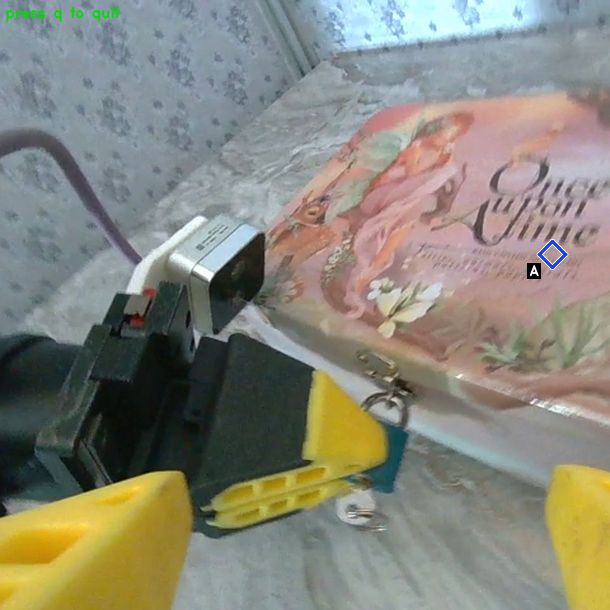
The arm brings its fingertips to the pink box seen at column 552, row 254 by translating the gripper 7 cm right, 1 cm up and 11 cm forward.
